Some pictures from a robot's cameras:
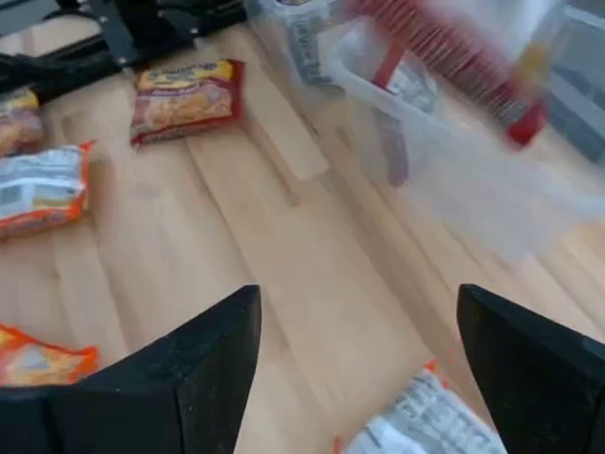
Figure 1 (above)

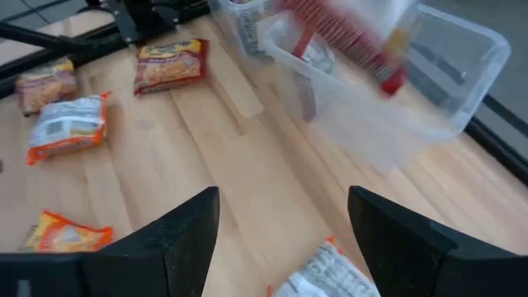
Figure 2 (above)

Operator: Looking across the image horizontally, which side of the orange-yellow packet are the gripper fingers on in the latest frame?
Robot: right
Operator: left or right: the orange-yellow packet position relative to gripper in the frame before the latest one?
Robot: left
